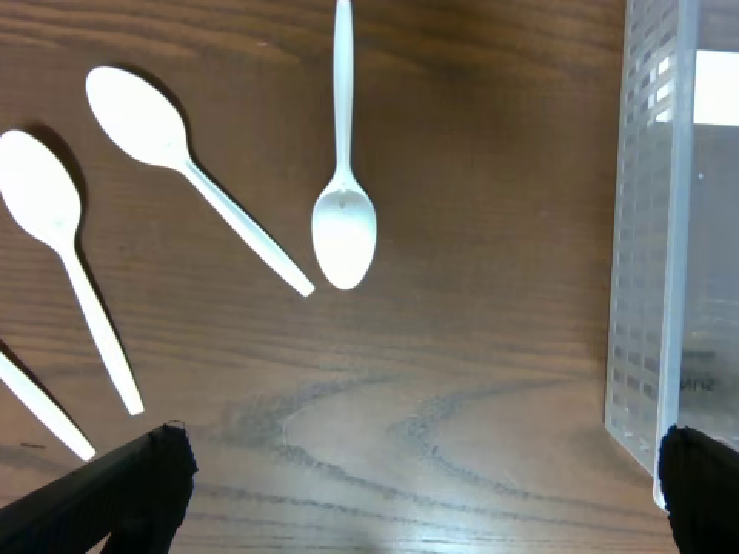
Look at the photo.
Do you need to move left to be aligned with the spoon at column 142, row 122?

Yep.

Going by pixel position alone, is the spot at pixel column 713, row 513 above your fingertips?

Nope.

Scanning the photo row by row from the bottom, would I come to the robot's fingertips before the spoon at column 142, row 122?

Yep.

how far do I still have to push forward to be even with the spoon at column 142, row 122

~8.8 inches.

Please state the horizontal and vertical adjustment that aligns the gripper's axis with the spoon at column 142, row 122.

Left: 6.3 inches; up: 1.1 inches.

